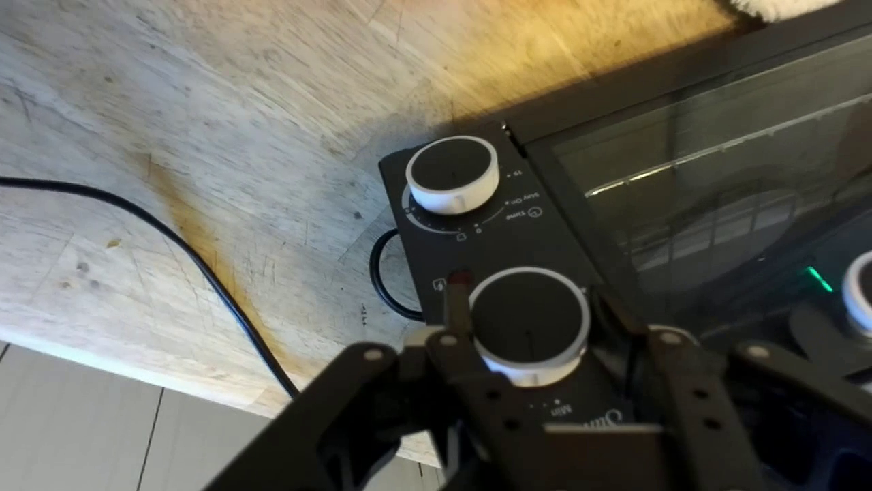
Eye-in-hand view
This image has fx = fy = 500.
gripper opening for the top knob at 452,169 ... 1.6 in
the top knob at 452,169 depth (from camera) ... 8.6 in
